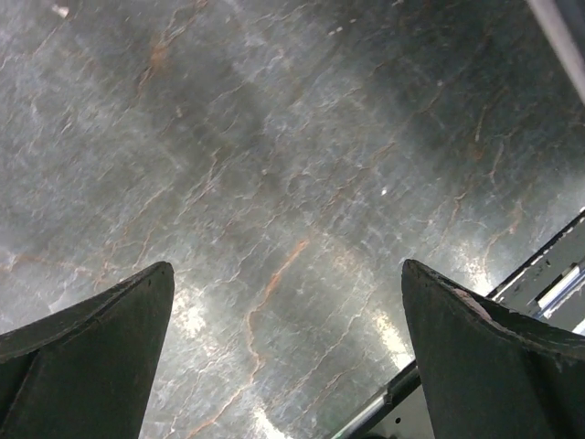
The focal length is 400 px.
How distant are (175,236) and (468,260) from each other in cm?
27.5

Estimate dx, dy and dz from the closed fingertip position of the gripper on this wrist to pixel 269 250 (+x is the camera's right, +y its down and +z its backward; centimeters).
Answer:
(-1.5, 0.4, -15.3)

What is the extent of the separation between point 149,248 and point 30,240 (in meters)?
0.070

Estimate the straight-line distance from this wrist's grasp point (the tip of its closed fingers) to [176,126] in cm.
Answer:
15.9

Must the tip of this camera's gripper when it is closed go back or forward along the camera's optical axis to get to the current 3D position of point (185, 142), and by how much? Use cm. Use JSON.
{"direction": "forward", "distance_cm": 11.8}

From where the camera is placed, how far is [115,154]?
253 mm

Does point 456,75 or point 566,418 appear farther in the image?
point 456,75

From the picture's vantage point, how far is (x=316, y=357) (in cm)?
33.3

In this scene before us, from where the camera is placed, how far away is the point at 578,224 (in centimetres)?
43.3

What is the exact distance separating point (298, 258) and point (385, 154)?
0.112 metres

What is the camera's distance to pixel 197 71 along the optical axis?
0.866ft

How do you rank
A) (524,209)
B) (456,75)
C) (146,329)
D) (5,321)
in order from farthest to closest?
(524,209)
(456,75)
(5,321)
(146,329)

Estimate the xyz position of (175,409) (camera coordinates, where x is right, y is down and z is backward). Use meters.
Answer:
(-0.088, 0.142, -0.293)

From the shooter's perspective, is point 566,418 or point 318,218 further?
point 318,218

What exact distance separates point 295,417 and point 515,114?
1.128 feet

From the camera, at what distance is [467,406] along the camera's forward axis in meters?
0.094

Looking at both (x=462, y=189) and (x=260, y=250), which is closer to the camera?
(x=260, y=250)

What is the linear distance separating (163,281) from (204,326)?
0.552 feet

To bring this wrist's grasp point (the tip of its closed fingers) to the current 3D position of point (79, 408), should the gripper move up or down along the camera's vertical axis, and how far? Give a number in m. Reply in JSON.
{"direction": "down", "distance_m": 0.021}

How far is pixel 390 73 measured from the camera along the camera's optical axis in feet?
1.047

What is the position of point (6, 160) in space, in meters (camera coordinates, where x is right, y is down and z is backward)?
(-0.169, -0.035, -0.231)

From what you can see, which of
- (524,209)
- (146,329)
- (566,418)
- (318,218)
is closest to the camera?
(566,418)

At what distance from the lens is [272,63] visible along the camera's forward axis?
28.2 cm

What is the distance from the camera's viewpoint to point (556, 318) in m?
0.440

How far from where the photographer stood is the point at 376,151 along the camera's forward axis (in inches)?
12.78

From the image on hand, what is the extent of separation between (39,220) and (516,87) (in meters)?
0.410

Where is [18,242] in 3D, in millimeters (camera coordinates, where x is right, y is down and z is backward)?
(-168, 14, -239)
